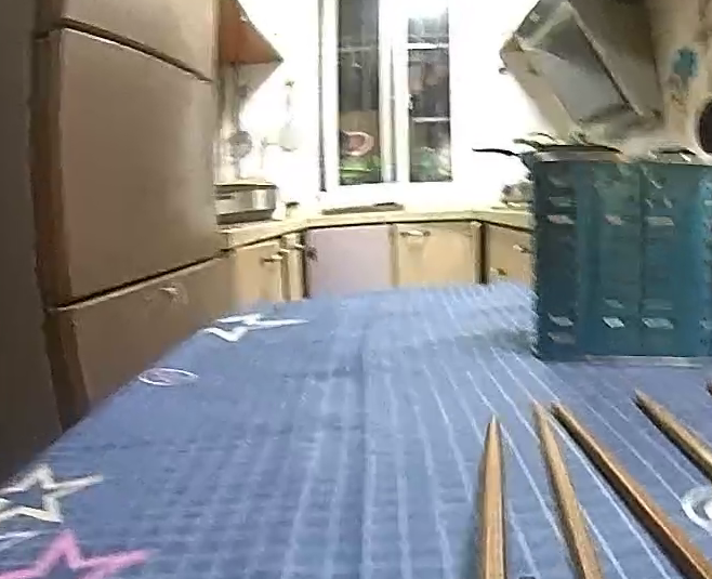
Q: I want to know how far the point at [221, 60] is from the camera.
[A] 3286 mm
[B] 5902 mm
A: A
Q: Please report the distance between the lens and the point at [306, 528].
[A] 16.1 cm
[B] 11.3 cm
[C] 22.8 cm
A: C
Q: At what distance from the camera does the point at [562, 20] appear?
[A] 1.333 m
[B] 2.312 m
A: B
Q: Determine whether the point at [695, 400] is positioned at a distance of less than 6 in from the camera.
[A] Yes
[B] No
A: B
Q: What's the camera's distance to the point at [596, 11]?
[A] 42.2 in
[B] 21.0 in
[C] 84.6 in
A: C
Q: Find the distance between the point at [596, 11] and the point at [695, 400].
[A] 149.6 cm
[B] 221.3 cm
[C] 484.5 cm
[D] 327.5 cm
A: B
